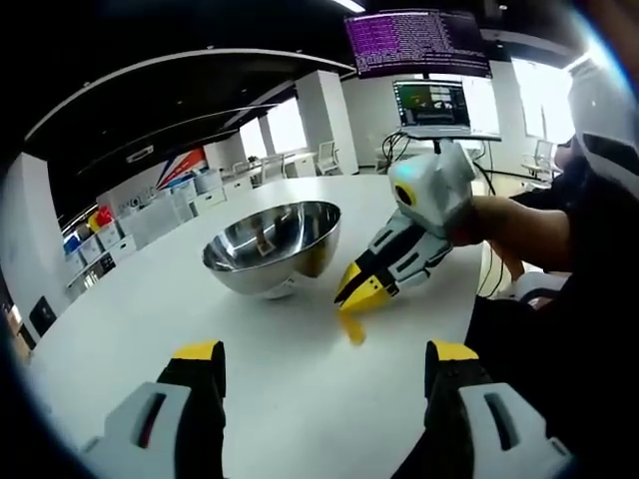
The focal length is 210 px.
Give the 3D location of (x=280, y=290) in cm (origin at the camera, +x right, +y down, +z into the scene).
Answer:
(-5.3, 5.3, 23.0)

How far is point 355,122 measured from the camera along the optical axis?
14.044 ft

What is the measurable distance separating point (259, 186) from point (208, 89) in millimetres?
2714

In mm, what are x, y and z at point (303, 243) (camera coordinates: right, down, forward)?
(-38, 0, 336)

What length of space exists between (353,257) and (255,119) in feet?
21.81

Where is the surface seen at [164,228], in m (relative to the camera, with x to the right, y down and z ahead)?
(-1.153, -0.112, 1.171)

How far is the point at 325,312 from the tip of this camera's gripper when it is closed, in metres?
0.13

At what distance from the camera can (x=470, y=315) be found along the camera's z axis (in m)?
0.18

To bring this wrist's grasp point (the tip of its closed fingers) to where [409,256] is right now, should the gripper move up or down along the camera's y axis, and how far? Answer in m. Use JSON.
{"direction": "up", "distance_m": 0.037}

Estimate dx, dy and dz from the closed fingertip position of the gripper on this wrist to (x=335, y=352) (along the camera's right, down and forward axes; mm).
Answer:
(12, 59, 69)

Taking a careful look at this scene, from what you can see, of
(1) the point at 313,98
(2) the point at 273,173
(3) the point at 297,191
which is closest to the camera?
(3) the point at 297,191

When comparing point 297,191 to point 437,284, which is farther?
point 297,191

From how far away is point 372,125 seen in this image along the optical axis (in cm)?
410.4

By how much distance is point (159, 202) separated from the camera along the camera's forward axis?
44.14 inches

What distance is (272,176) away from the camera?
104.12 inches

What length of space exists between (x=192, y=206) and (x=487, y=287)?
9.185 feet

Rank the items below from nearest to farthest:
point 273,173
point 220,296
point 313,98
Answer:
point 220,296 < point 273,173 < point 313,98

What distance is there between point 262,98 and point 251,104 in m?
0.40

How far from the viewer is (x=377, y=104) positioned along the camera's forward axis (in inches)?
148.34

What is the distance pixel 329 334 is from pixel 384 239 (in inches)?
4.80

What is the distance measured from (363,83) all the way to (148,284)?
5.09 metres

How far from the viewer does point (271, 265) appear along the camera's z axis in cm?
20.0

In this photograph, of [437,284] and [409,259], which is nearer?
[409,259]

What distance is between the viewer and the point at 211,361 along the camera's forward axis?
77 millimetres

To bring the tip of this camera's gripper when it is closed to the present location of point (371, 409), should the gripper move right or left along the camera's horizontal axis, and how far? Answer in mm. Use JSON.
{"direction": "right", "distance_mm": 40}

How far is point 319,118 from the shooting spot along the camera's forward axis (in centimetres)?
383.2

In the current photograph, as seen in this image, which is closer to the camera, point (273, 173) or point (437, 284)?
point (437, 284)
